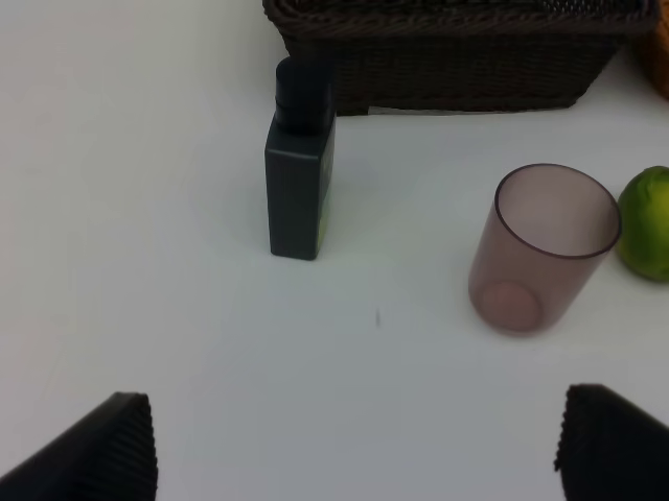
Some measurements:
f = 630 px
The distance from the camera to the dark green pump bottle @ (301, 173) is 14.8 inches.
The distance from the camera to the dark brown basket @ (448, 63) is 19.6 inches.
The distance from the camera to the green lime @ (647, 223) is 16.8 inches.
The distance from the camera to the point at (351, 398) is 15.1 inches.
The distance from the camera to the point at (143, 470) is 4.2 inches.
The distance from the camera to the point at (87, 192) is 19.1 inches.
